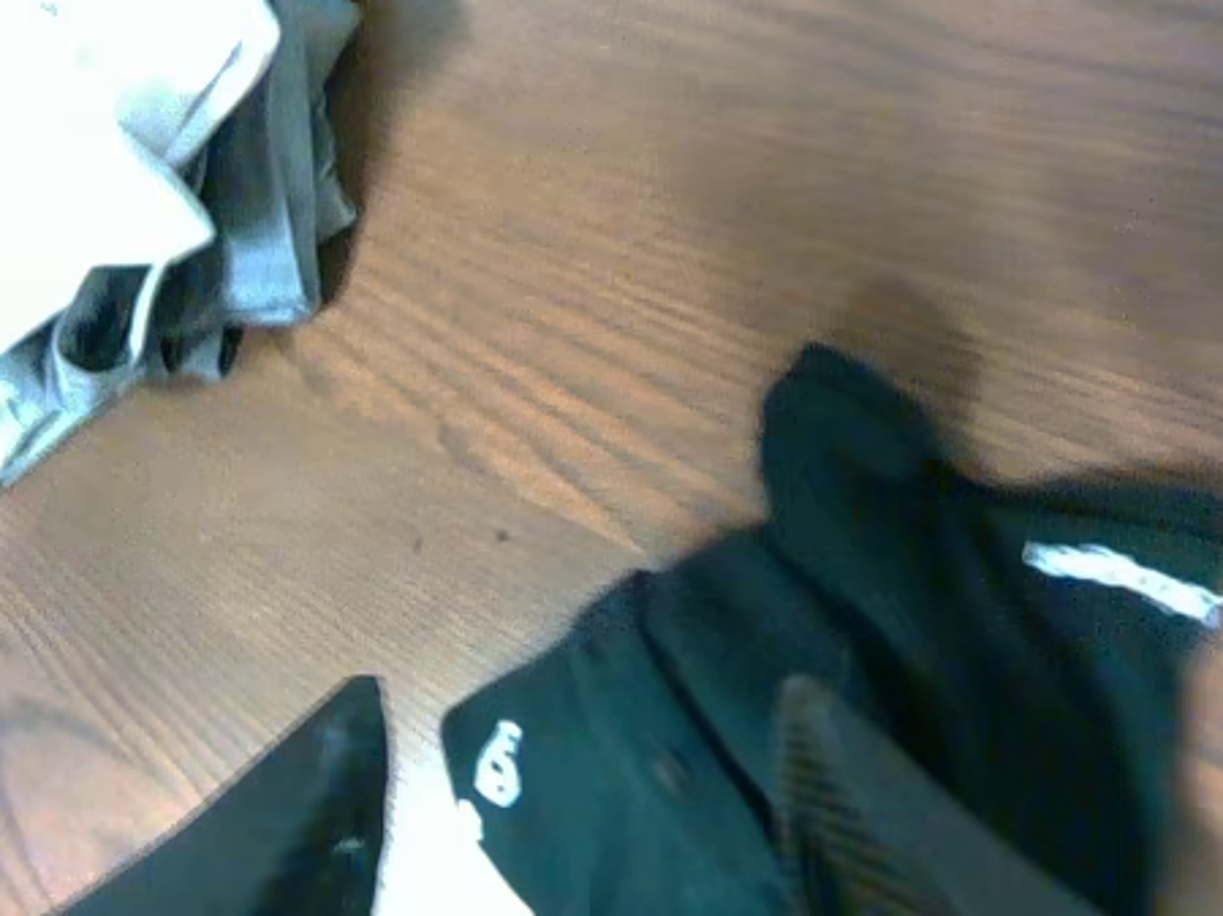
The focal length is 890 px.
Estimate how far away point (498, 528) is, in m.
0.340
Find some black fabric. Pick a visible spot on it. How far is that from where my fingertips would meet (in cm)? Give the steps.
Where the fingertips would meet: pixel (579, 747), depth ≈ 9.5 cm
Black fabric: pixel (1004, 661), depth ≈ 24.0 cm
Ahead = object depth - fingertip depth = 24.0 - 9.5 = 14.5 cm
Right of the fingertips ≈ 11.6 cm
Down from the fingertips ≈ 3.1 cm
Distance = √(ahead² + right² + down²) = √(14.5² + 11.6² + 3.1²) = 18.8 cm
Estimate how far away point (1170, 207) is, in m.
0.270
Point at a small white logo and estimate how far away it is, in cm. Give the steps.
Location: (495, 767)
Opposite edges: (497, 724), (497, 805)
Size in pixels = 805 - 724 = 81 px
Actual size ≈ 2.3 cm
Depth = focal length · actual size / size in pixels = 890 · 2.3 / 81 = 25.3 cm
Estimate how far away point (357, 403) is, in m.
0.381
